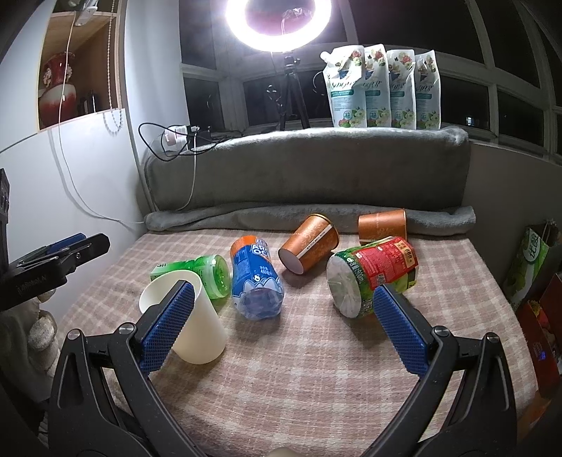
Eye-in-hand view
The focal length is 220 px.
Find how much deeper the grey blanket at <309, 169> is than the plaid tablecloth at <316, 369> in this image.
A. 24.4 cm
B. 35.1 cm
C. 50.3 cm
D. 17.0 cm
-> A
The blue bottle at <256, 281> — depth?
A. 43.6 cm
B. 24.3 cm
-> B
How far off is the spot at <121, 185> from whoever took this picture?
A. 109.4 cm
B. 51.0 cm
C. 23.8 cm
D. 11.1 cm
-> B
Is the spot at <117, 263> located more distant from the camera compared to the spot at <451, 118>?
A. Yes
B. No
-> B
